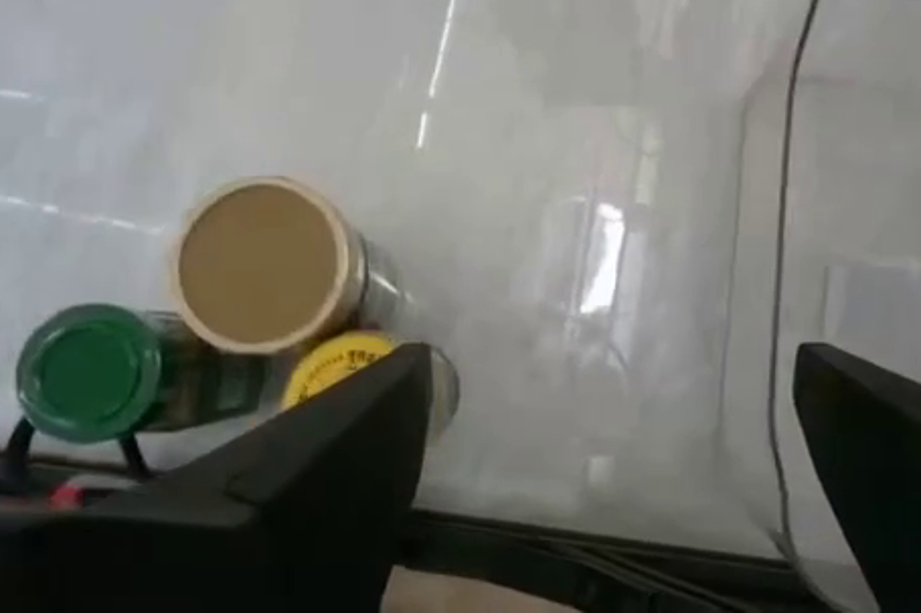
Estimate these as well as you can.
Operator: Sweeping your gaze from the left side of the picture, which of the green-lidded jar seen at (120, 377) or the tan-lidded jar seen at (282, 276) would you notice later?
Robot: The tan-lidded jar
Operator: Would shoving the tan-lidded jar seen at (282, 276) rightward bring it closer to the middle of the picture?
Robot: Yes
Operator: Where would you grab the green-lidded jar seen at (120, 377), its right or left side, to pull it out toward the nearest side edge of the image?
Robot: Left
